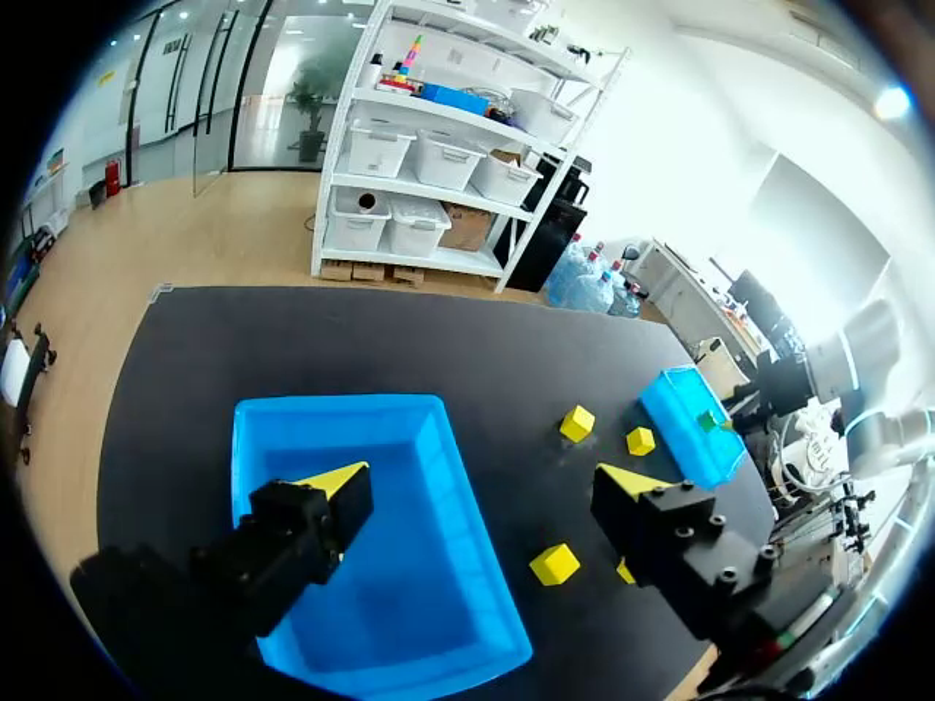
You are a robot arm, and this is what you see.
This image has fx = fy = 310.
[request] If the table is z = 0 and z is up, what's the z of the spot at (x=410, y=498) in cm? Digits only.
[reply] 0.0
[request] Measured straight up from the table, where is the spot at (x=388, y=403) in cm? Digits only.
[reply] 6.6
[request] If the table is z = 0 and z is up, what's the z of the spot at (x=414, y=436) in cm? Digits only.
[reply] 1.6
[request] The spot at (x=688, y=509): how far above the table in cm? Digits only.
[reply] 23.1
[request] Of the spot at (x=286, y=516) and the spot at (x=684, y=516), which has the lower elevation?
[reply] spot at (x=286, y=516)
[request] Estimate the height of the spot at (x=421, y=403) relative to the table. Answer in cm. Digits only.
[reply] 6.7
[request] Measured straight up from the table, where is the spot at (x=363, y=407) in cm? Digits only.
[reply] 6.5
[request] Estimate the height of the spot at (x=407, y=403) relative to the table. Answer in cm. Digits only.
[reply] 6.7
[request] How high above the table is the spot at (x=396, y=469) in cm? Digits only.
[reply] 0.0
